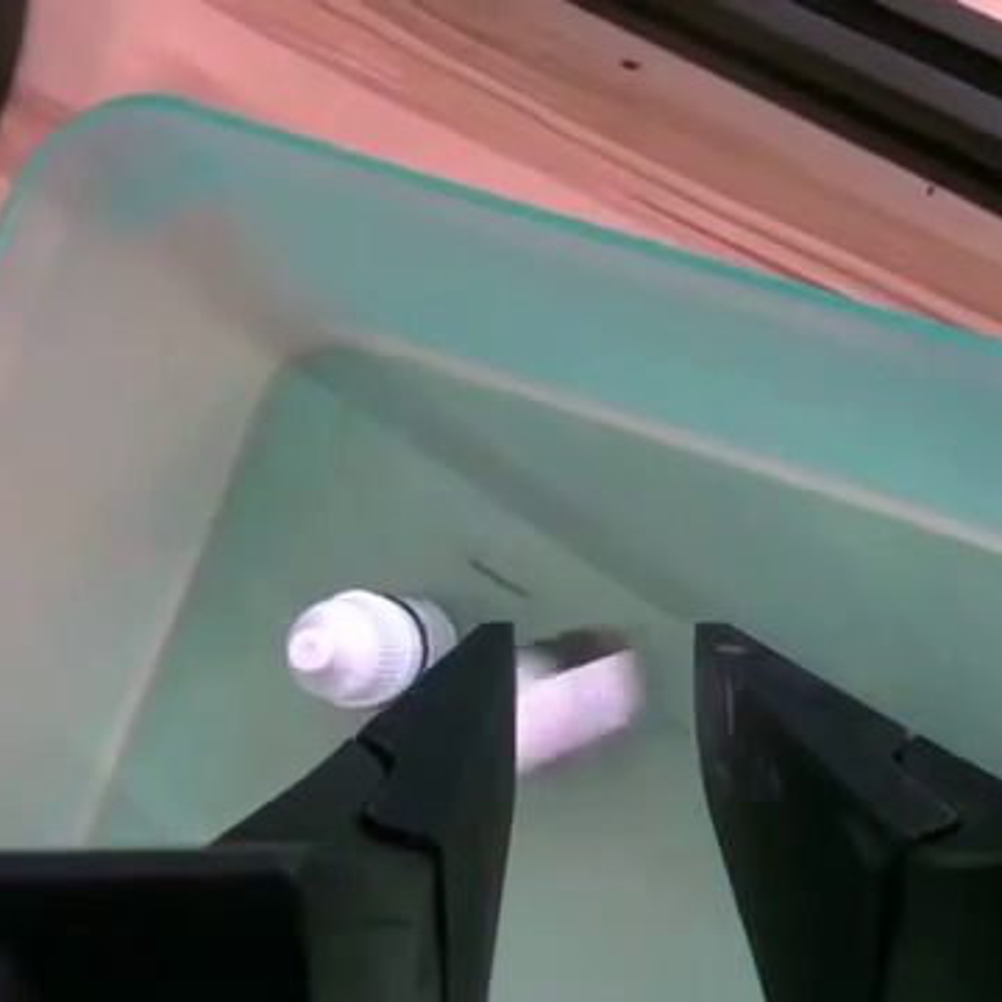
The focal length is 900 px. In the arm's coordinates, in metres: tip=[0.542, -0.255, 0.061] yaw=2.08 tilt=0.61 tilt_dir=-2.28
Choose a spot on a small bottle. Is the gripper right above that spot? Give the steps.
Small bottle: pixel (366, 638)
Where the gripper would land: (650, 669)
Gap right in the picture ≈ -0.038 m
Gap up in the picture ≈ 0.003 m
Picture right, in the arm's axes = (cos(yaw), sin(yaw)) = (cos(2.08), sin(2.08)) = (-0.487, 0.873)
Picture up, in the arm's axes = (-sin(yaw), cos(yaw)) = (-0.873, -0.487)
Move = gap right × picture right + gap up × picture up = -0.038 × (-0.487, 0.873) + 0.003 × (-0.873, -0.487) = (0.016, -0.035) m
Target = tip + move = (0.542, -0.255) + (0.016, -0.035) = (0.558, -0.290) m
Distance to move = √(0.016² + (-0.035)²) = 0.038 m
Lined up (within 0.02 m)? 0.038 ≥ 0.02, so no
